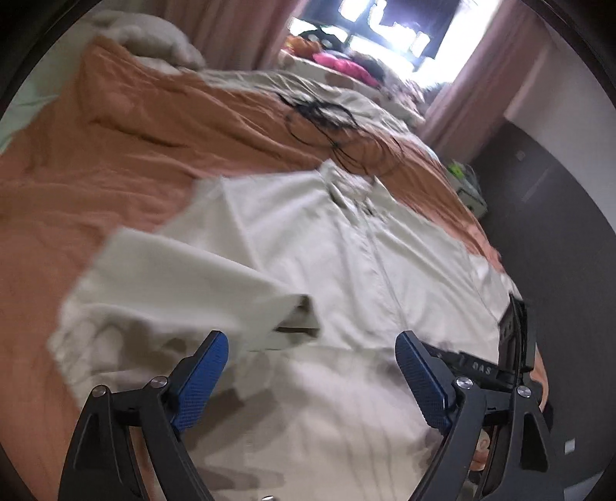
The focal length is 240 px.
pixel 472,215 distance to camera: 88 cm
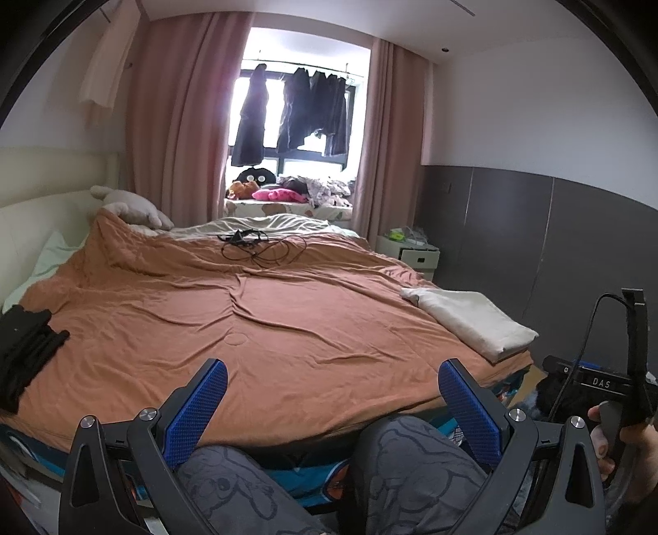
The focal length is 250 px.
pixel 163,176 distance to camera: 144 cm
